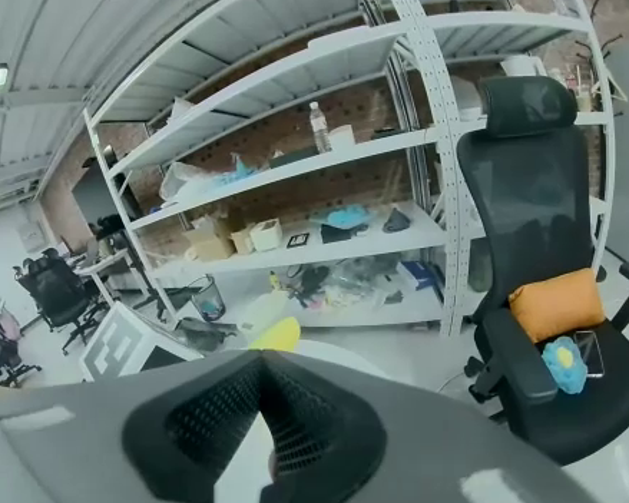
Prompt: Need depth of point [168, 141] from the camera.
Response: approx. 98.6 cm

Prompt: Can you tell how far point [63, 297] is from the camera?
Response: approx. 146.6 cm

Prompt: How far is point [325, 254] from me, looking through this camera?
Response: approx. 102.6 cm

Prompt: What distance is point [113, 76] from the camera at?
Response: approx. 111.3 cm

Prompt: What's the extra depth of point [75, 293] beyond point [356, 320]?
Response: approx. 43.0 cm

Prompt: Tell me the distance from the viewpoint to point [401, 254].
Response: approx. 148.1 cm

